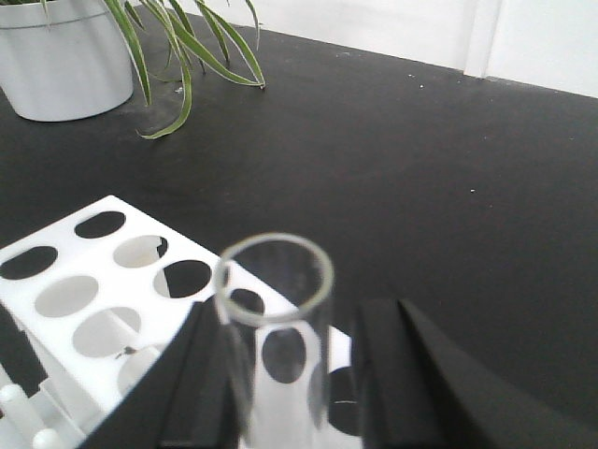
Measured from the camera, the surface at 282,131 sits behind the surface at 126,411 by 0.440 m.
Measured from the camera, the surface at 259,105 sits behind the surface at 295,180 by 0.142 m.
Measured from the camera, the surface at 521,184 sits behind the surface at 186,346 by 0.326 m.
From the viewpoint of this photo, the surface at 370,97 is 0.583 m away.
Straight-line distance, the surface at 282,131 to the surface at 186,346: 0.438 m.
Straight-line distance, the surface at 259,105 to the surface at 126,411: 0.526 m.
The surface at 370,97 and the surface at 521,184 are 0.231 m apart.
